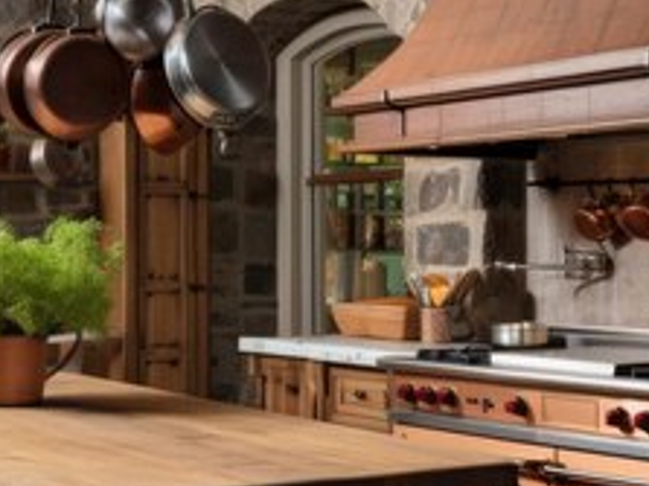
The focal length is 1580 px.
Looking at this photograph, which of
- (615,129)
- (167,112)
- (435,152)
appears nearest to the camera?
(167,112)

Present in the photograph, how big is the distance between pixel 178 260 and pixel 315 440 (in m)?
4.82

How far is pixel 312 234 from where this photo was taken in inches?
343

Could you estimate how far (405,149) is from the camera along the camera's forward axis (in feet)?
20.0

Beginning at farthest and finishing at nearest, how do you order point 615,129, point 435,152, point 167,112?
point 435,152 > point 615,129 > point 167,112

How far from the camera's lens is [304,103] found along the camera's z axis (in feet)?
28.3

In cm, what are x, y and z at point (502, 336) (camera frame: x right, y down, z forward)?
(67, 36, 607)

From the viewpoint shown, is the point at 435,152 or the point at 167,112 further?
the point at 435,152

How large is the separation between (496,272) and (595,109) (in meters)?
1.50

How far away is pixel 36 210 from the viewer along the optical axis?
828 centimetres

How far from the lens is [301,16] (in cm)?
816

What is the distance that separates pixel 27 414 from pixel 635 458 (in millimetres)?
1924

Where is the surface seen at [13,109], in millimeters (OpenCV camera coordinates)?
(-864, -372, 4343)

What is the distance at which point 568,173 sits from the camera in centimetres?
643

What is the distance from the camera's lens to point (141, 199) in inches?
324

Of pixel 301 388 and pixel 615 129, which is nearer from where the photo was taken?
pixel 615 129

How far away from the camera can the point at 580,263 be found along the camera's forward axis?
6352 millimetres

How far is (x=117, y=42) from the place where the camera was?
4.12m

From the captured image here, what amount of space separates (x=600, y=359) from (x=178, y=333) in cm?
343

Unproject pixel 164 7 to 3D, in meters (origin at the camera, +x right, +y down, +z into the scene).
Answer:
(-0.41, -0.61, 4.07)

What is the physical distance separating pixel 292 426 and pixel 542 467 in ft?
5.21

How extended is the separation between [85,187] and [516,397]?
366 cm

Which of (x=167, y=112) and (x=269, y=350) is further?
(x=269, y=350)
